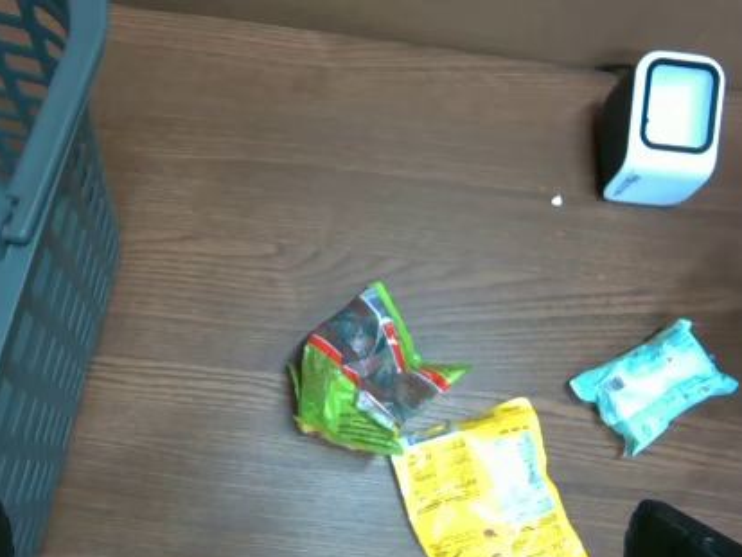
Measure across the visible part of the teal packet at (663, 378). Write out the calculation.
Physical span ≈ 10.8 cm
Endpoints: (602, 418), (704, 352)
Span in the image = √((704 - 602)² + (418 - 352)²) = 121 px
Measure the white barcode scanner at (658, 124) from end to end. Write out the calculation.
Physical span ≈ 14.1 cm
Endpoints: (651, 203), (666, 51)
Span in the image = √((666 - 651)² + (203 - 51)²) = 153 px
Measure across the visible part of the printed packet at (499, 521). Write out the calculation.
Physical span ≈ 12.5 cm
Endpoints: (424, 549), (560, 500)
Span in the image = √((560 - 424)² + (549 - 500)²) = 145 px
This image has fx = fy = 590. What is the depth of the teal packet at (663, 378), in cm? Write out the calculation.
Depth = focal length · physical span / span in the image = 590 · 10.8 / 121 = 52.7 cm
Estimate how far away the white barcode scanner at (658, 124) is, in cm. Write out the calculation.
Depth = focal length · physical span / span in the image = 590 · 14.1 / 153 = 54.4 cm
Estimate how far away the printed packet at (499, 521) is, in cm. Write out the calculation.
Depth = focal length · physical span / span in the image = 590 · 12.5 / 145 = 50.9 cm
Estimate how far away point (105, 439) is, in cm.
49.0
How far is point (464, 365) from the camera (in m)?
0.530
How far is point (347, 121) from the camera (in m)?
0.597
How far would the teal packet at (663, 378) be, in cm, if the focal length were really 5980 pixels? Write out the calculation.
Depth = focal length · physical span / span in the image = 5980 · 10.8 / 121 = 533.8 cm
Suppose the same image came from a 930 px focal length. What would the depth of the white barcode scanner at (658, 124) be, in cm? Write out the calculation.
Depth = focal length · physical span / span in the image = 930 · 14.1 / 153 = 85.7 cm
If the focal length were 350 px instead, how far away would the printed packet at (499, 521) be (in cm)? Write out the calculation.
Depth = focal length · physical span / span in the image = 350 · 12.5 / 145 = 30.2 cm
